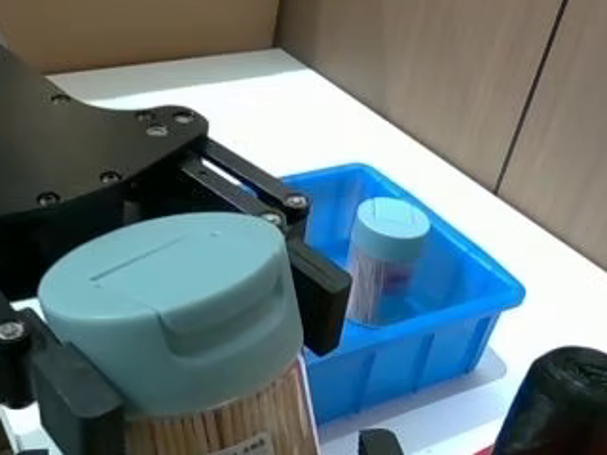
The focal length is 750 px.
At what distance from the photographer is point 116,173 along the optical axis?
169 mm

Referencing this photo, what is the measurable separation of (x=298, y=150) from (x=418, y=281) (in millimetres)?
242

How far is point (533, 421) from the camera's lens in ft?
0.973

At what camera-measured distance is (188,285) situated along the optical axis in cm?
12.9

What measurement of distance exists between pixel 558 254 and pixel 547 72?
0.155 metres

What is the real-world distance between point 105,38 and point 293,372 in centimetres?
75.3

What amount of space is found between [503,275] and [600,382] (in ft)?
0.711

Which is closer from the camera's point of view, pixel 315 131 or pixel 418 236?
pixel 418 236

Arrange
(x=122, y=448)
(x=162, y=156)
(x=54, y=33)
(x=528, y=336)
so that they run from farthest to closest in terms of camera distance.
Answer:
(x=54, y=33)
(x=528, y=336)
(x=162, y=156)
(x=122, y=448)

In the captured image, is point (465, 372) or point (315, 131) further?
point (315, 131)

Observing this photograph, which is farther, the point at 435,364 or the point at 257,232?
the point at 435,364

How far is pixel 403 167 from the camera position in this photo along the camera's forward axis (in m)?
0.757

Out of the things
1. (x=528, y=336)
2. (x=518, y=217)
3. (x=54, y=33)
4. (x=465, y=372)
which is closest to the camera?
(x=465, y=372)

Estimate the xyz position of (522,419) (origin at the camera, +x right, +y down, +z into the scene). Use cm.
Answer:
(8.3, 7.4, 30.2)

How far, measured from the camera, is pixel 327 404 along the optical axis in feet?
1.483

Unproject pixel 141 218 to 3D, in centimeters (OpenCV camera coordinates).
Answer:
(-4.0, -0.2, 18.2)

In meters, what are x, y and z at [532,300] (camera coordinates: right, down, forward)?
(0.175, 0.057, 0.615)

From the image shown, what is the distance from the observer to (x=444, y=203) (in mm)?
715

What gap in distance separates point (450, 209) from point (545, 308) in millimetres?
136

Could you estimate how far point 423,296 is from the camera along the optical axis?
55.7 cm

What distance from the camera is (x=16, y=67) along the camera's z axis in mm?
206

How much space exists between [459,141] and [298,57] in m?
0.269

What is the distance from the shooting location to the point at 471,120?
74.6 cm
